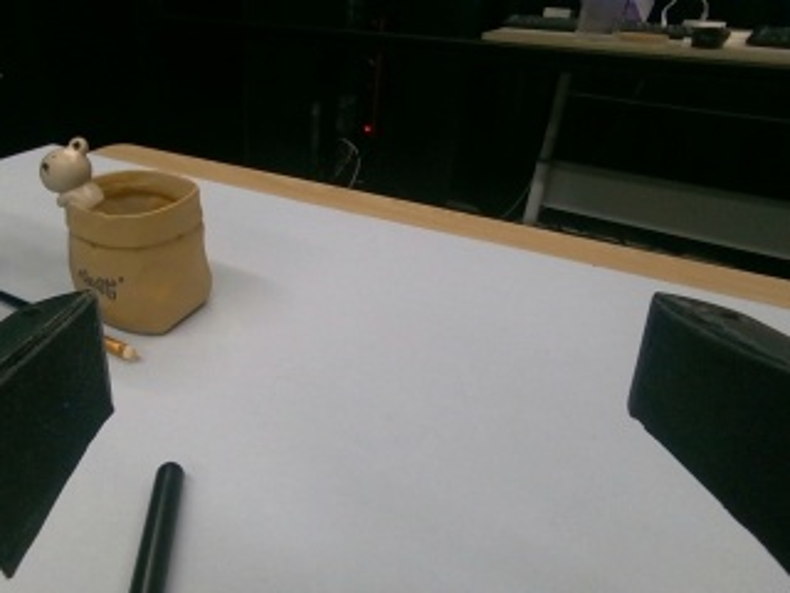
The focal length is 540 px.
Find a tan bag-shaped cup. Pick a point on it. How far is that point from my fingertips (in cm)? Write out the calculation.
Where the fingertips would meet: at (367, 327), depth: about 11.2 cm
Tan bag-shaped cup: at (139, 235), depth: about 28.2 cm
Forward = object depth - fingertip depth = 28.2 - 11.2 = 17.0 cm
Right of the fingertips: about -10.6 cm
Down from the fingertips: about -3.8 cm
Total distance = sqrt(forward^2 + right^2 + down^2) = sqrt(17.0^2 + (-10.6)^2 + (-3.8)^2) = 20.4 cm
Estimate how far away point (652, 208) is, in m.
1.50
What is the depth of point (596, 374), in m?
0.29
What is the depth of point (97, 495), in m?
0.22
